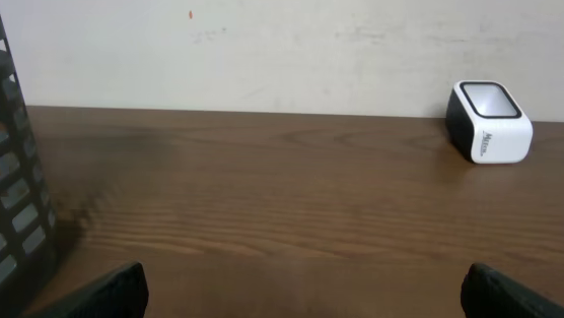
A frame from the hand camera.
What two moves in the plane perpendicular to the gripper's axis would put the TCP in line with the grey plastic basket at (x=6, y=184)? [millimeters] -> Left: 225 millimeters and down: 50 millimeters.
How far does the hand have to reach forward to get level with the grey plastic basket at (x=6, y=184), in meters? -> Roughly 0.14 meters.
